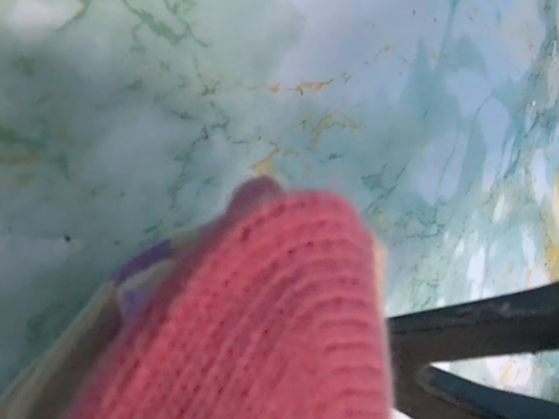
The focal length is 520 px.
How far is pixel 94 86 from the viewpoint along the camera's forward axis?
8.9 cm

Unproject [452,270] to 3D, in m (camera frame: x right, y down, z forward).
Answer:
(0.067, 0.025, 0.228)

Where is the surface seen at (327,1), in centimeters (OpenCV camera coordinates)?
(1.1, -5.1, 15.1)

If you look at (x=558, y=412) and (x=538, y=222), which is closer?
(x=558, y=412)

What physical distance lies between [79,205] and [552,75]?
328 millimetres

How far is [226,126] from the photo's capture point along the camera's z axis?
0.118m

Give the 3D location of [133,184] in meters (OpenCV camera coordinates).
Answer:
(-0.028, -0.004, 0.096)

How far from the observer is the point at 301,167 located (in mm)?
142

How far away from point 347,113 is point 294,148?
28 mm

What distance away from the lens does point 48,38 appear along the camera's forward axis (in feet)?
0.270

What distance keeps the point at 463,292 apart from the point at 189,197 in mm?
165

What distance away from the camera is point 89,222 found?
0.088 meters

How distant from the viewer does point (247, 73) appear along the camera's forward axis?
0.406ft

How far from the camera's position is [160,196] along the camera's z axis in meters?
0.102

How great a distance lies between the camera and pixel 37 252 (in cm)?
7.9

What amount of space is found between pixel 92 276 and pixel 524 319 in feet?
0.256

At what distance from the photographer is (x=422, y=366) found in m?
0.112
